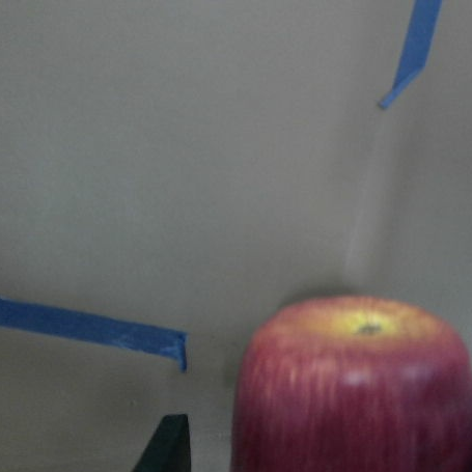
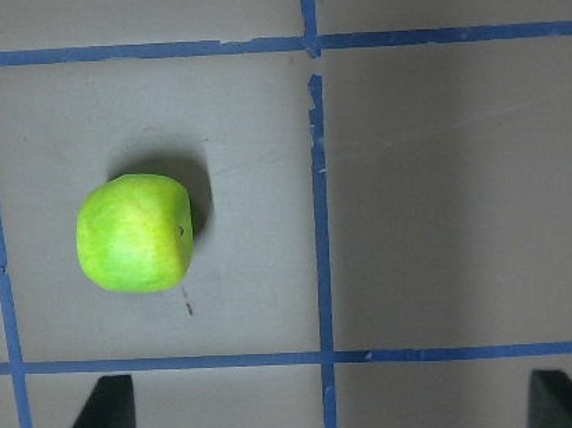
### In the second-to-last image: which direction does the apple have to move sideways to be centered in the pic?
left

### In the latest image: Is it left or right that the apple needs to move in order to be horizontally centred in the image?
right

